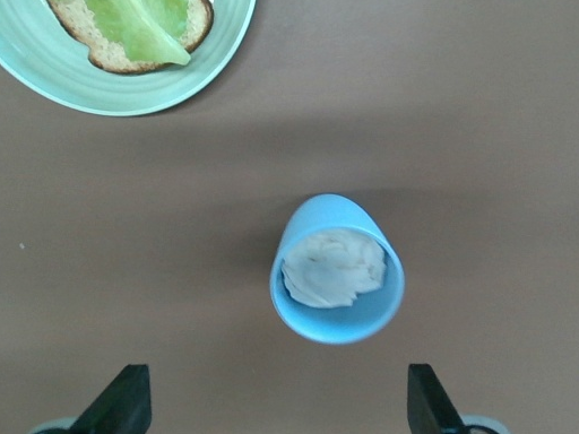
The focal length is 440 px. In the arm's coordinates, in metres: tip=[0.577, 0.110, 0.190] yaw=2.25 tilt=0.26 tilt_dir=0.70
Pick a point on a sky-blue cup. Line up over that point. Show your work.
Sky-blue cup: at (325, 211)
Spot straight below the gripper: (290, 236)
Gap right in the picture ≈ 0.023 m
Gap up in the picture ≈ 0.012 m
Picture right, in the arm's axes = (cos(yaw), sin(yaw)) = (cos(2.25), sin(2.25)) = (-0.628, 0.778)
Picture up, in the arm's axes = (-sin(yaw), cos(yaw)) = (-0.778, -0.628)
Move = gap right × picture right + gap up × picture up = 0.023 × (-0.628, 0.778) + 0.012 × (-0.778, -0.628) = (-0.024, 0.010) m
Goal = tip + move = (0.577, 0.110) + (-0.024, 0.010) = (0.553, 0.120) m
Distance to move = √((-0.024)² + 0.010²) = 0.026 m
Lined up already (within 0.02 m)? 0.026 ≥ 0.02, so no
